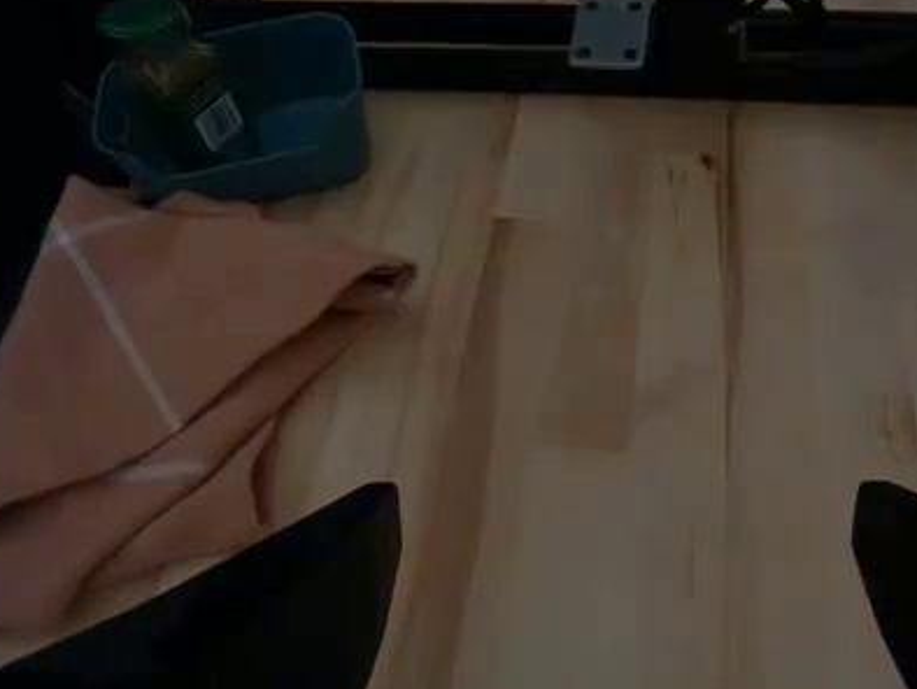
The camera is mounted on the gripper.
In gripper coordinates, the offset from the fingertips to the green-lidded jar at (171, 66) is 0.23 meters left, 0.08 meters up and 0.36 meters forward.
